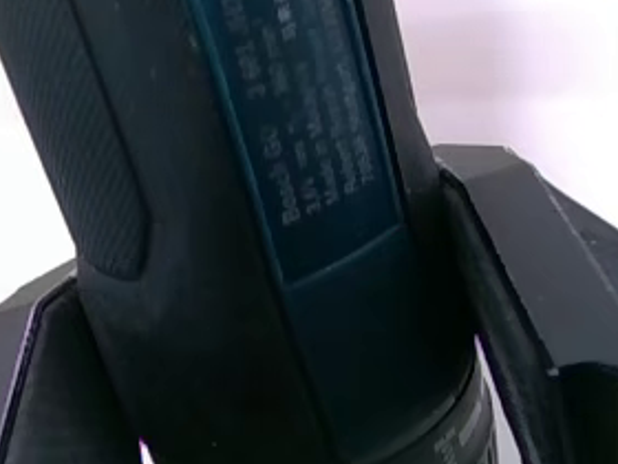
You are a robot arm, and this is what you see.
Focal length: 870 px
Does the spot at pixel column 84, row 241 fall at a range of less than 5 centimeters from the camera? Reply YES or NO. NO
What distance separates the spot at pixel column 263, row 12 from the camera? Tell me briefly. Depth: 6.1 centimeters.
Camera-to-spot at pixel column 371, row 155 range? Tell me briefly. Maybe 6.9 centimeters.
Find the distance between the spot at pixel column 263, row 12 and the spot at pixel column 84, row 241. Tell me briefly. ~2.4 centimeters
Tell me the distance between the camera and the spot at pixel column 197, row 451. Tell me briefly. Approximately 7.7 centimeters.
